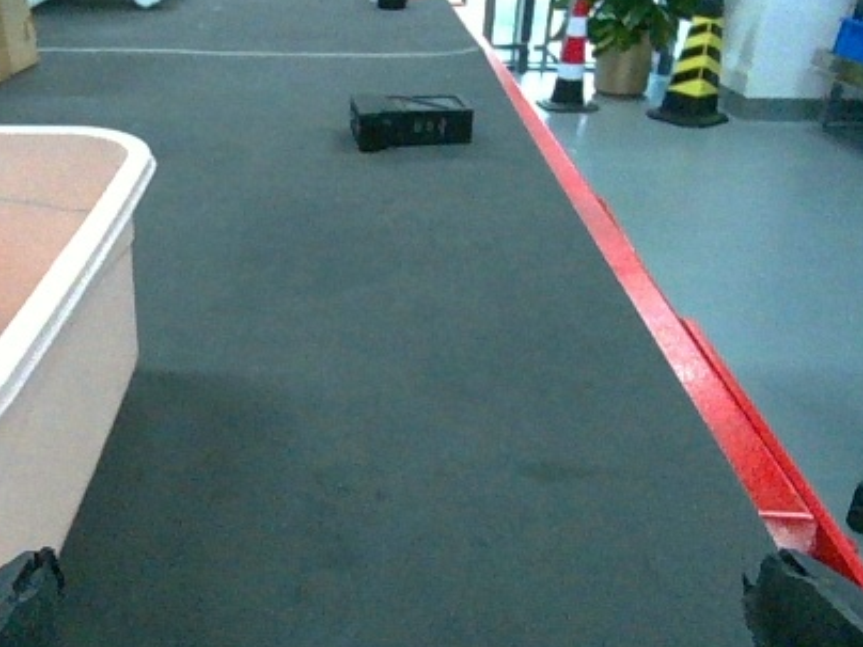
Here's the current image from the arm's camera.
Along the approach axis, how far is the tub at (63, 308) ahead of the jaws in cm? No need to be exact. Tell me briefly. Answer: The tub at (63, 308): 22cm.
how much do we shift the wrist sideways to center the fingers on the tub at (63, 308)
Give it in cm. No need to be exact. Tell me briefly. Answer: Best guess: 11cm to the left.
